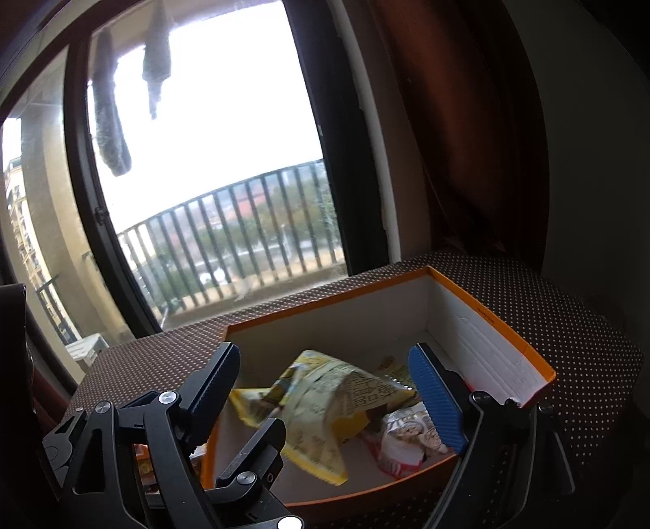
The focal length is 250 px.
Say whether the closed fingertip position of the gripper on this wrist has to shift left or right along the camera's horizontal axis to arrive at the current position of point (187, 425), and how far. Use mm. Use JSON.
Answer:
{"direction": "left", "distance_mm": 43}

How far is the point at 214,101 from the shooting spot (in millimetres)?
513

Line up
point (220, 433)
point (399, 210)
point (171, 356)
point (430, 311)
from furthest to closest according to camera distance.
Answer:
point (399, 210), point (171, 356), point (430, 311), point (220, 433)

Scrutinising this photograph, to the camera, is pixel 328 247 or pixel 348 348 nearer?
pixel 348 348

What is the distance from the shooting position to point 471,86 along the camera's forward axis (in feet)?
1.00

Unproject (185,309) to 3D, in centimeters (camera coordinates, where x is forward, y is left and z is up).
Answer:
(79.7, 49.2, -10.8)

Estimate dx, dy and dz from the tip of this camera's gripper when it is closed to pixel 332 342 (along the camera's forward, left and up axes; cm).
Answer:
(21.9, -1.3, -5.3)

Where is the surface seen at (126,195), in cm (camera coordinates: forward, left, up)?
(56.2, 59.8, 25.6)

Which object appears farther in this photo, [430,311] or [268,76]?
[268,76]

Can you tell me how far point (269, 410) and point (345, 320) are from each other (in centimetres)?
16.4

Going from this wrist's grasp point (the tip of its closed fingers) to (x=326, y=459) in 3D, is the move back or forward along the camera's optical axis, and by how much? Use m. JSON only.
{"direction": "forward", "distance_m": 0.030}

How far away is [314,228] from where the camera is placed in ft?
2.52

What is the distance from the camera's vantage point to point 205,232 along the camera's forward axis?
0.70m

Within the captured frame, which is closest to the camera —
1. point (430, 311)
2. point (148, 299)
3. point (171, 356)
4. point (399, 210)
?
point (430, 311)

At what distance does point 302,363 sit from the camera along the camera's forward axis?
23.5 centimetres

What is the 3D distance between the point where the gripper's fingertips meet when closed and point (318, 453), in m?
0.11

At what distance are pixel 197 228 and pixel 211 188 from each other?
13.3 centimetres

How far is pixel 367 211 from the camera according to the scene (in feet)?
2.21

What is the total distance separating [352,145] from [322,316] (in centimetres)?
48.3

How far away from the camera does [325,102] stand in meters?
0.54

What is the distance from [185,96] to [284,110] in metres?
0.29

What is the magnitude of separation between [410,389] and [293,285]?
623mm

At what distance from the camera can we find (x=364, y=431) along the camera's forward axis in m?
0.22

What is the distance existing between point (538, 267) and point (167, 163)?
1011mm

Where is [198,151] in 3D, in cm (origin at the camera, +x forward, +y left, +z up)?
(57.8, 35.1, 35.7)

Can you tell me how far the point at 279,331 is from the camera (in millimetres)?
323

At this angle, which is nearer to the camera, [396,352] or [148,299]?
[396,352]
